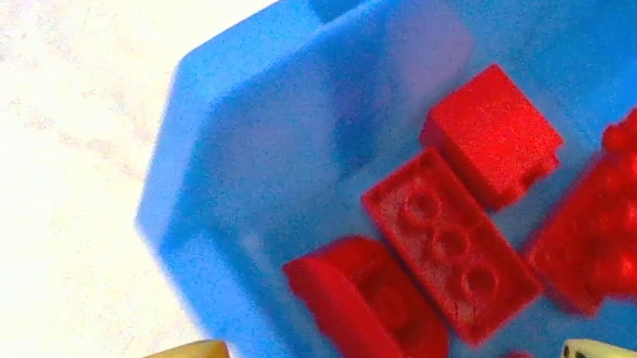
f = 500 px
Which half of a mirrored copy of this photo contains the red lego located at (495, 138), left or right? left
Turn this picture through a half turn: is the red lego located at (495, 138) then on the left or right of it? left
